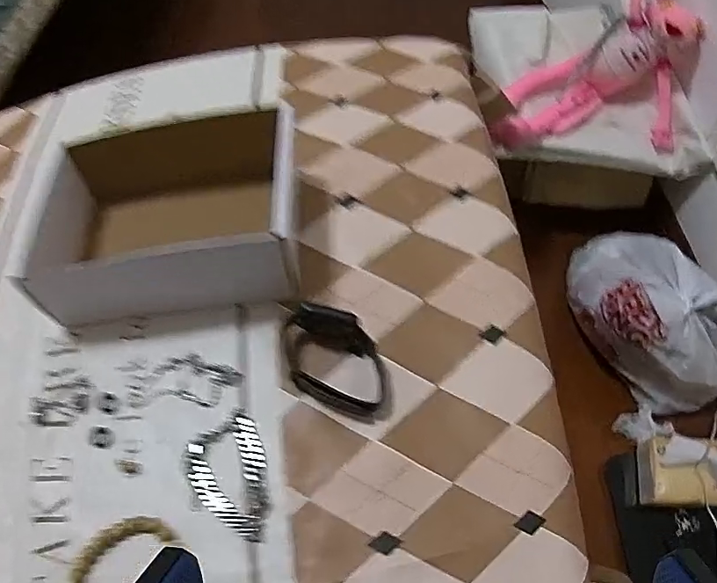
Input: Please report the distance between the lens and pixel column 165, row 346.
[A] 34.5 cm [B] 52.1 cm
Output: [A]
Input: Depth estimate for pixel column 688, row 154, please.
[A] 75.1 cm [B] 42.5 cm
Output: [A]
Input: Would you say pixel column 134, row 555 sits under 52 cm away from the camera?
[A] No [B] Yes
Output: [B]
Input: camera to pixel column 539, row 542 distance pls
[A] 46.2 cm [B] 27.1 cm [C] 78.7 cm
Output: [B]
